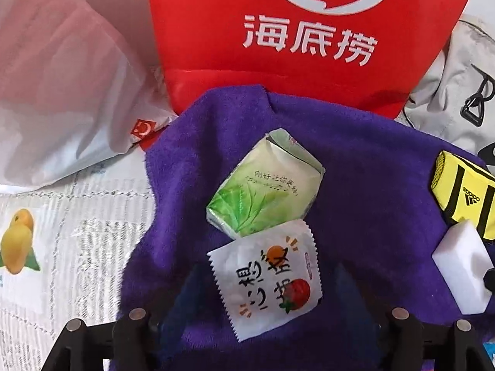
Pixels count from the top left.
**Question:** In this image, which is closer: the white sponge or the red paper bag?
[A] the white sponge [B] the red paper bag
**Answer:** [B] the red paper bag

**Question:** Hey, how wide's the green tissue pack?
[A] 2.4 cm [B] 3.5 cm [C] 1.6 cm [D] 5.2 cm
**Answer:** [D] 5.2 cm

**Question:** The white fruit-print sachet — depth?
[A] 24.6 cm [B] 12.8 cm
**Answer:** [B] 12.8 cm

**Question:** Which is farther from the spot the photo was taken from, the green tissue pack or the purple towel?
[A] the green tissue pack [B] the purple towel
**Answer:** [B] the purple towel

